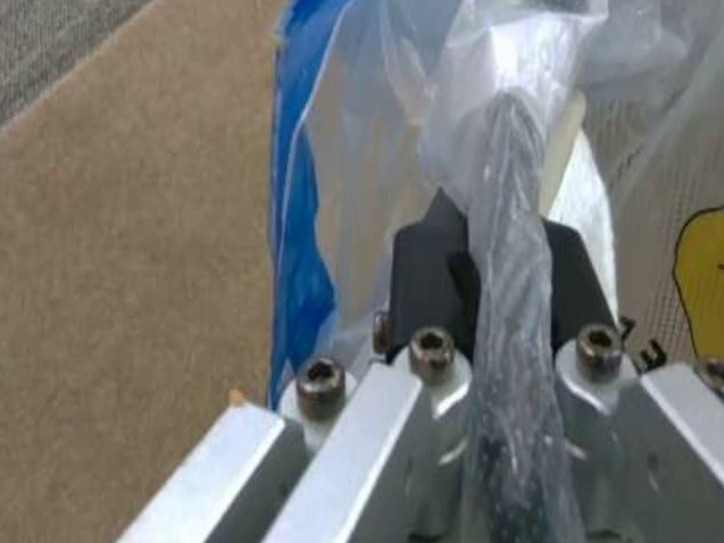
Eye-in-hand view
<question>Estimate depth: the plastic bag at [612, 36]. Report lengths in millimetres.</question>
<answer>141 mm.</answer>
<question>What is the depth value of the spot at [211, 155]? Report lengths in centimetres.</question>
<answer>53.4 cm.</answer>
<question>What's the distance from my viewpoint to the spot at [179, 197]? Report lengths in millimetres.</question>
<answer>512 mm.</answer>
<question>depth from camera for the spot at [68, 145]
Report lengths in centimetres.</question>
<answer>50.7 cm.</answer>
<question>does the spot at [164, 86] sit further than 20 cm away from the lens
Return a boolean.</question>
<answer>True</answer>
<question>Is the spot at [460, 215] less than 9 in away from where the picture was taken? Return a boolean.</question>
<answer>True</answer>
